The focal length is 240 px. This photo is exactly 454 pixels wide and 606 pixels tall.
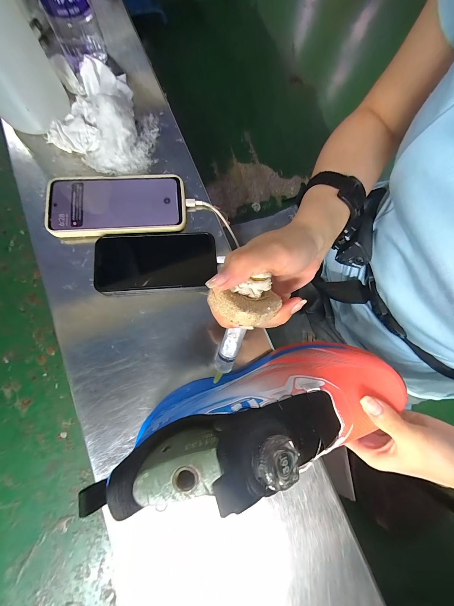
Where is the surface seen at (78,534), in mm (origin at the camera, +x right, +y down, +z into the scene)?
(-165, 256, 271)

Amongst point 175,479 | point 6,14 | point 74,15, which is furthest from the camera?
point 74,15

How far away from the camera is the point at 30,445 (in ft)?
0.937

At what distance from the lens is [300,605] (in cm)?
24.8

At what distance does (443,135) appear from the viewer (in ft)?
0.547

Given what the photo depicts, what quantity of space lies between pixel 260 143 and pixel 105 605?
5.217 feet

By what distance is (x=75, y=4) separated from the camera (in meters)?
0.304

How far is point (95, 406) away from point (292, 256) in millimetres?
265

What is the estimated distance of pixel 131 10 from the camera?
1.190m

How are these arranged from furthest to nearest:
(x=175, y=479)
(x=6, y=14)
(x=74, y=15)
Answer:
(x=74, y=15), (x=6, y=14), (x=175, y=479)

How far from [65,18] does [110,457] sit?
1.758 ft

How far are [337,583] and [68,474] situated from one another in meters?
0.314

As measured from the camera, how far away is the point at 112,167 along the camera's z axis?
0.333 m

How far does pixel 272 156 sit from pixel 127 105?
1322 millimetres

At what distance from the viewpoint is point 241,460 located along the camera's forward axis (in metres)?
0.148

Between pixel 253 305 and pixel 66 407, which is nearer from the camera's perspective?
pixel 253 305

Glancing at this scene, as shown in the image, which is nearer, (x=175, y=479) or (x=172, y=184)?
(x=175, y=479)

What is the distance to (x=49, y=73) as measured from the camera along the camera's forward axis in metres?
0.315

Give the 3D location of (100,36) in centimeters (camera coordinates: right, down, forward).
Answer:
(-18.6, -38.9, 35.7)

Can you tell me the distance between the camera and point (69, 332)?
29.0cm

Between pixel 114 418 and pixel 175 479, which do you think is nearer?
pixel 175 479

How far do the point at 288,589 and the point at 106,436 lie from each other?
24.5cm

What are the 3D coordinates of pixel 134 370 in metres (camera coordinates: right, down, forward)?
(-0.108, 0.078, 0.284)
